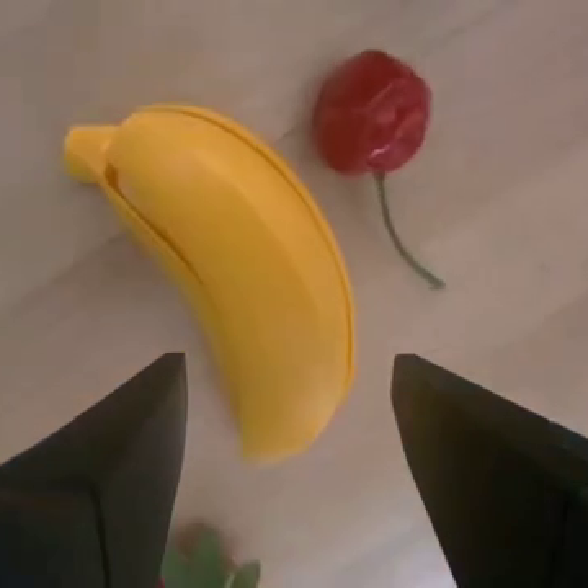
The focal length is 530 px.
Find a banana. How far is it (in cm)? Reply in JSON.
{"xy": [234, 276], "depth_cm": 10.3}
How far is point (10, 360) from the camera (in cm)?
13.0
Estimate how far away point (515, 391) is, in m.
0.18
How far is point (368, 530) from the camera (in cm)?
18.5
